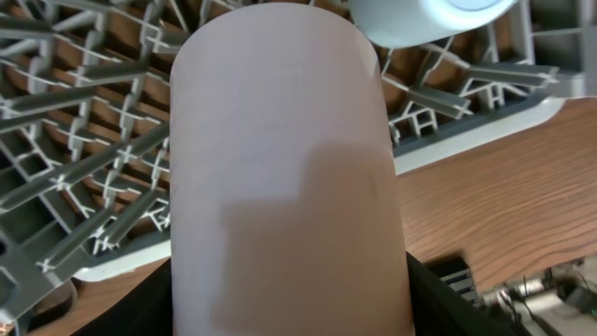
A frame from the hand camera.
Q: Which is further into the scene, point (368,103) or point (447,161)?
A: point (447,161)
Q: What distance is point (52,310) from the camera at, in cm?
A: 35.9 cm
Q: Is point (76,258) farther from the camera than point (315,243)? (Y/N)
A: Y
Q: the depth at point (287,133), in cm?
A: 7.1 cm
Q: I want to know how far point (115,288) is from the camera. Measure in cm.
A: 34.9 cm
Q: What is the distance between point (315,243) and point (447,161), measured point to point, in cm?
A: 27.8 cm
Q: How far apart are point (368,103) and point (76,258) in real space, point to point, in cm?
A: 34.5 cm
